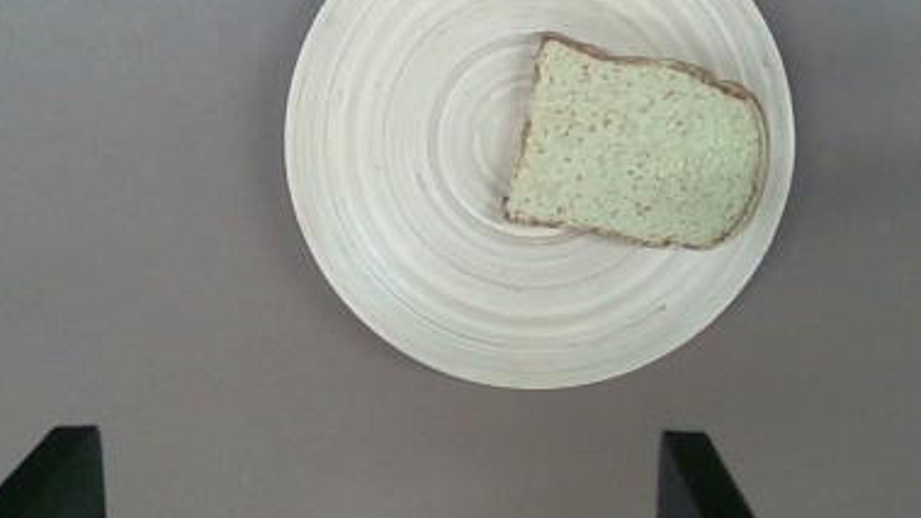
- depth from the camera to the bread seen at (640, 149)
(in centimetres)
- The range from the camera to the bread seen at (640, 149) is 56.5 centimetres.
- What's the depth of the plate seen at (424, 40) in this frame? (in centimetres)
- Measured from the camera, the plate seen at (424, 40) is 58.0 centimetres away.
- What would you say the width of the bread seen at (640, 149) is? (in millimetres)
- For the bread seen at (640, 149), the width is 145 millimetres.
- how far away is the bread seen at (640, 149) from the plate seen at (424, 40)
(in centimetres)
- Straight-line distance, the plate seen at (424, 40) to the bread seen at (640, 149): 14.7 centimetres.
